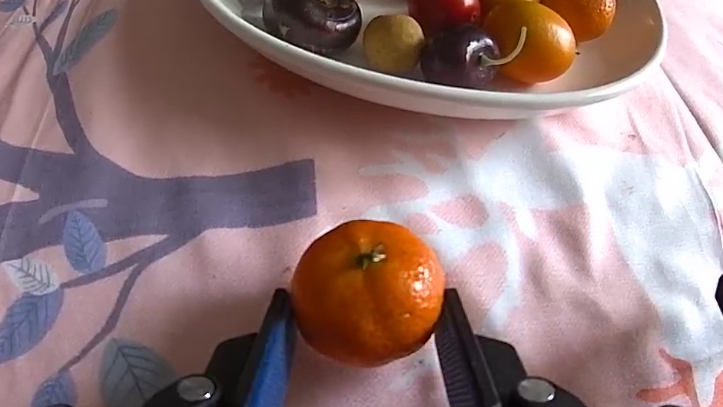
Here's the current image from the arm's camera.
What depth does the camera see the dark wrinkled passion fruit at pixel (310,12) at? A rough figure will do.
0.18 metres
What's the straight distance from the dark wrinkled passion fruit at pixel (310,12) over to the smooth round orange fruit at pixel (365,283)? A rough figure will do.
0.12 metres
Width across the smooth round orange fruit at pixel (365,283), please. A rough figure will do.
0.04 metres
